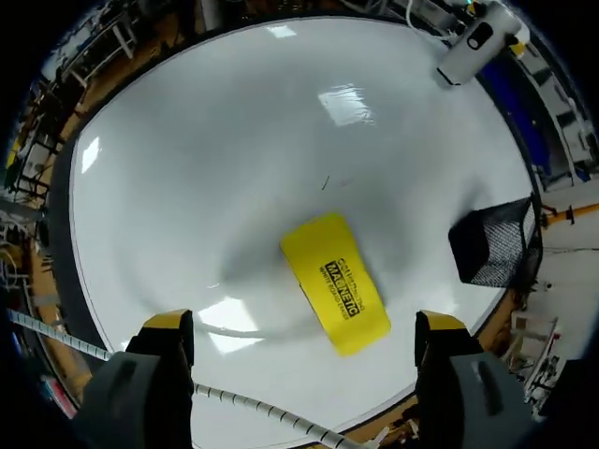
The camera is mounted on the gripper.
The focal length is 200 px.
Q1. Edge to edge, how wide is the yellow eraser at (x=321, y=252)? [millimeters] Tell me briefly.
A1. The yellow eraser at (x=321, y=252) has a width of 46 millimeters.

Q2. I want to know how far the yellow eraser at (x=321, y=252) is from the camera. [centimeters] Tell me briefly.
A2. The yellow eraser at (x=321, y=252) is at a depth of 13.8 centimeters.

